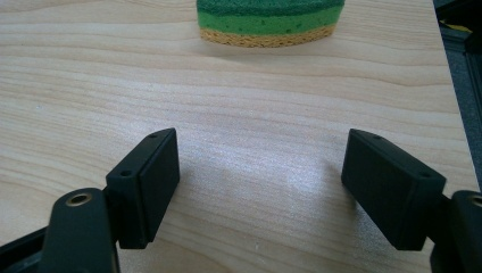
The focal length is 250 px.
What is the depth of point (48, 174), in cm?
10.9
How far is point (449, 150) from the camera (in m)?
0.117
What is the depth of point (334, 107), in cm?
12.7
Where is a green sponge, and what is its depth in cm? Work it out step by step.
Location: (243, 23)
Opposite edges: (199, 23), (335, 23)
Size in pixels = 335 - 199 = 136 px
True size ≈ 7.7 cm
Distance = focal length × true size / size in pixels = 250 × 7.7 / 136 = 14.2 cm
